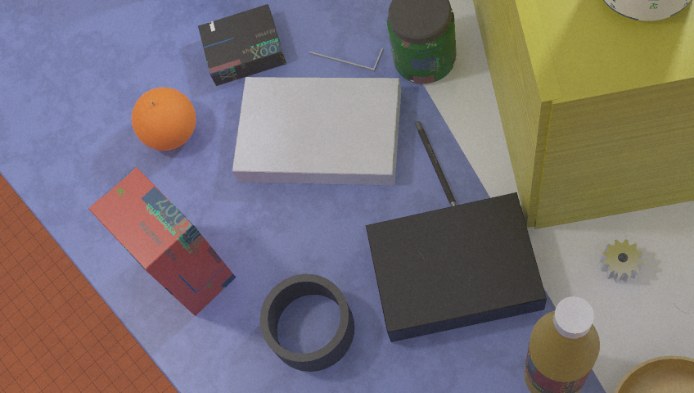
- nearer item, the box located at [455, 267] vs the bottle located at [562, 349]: The bottle
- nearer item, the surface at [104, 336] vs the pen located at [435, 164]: The pen located at [435, 164]
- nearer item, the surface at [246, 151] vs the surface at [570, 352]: The surface at [570, 352]
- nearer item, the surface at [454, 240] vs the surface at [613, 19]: The surface at [613, 19]
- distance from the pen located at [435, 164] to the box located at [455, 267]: 0.14 m
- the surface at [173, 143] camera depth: 1.07 m
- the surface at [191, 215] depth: 1.07 m
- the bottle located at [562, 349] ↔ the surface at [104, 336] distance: 1.39 m
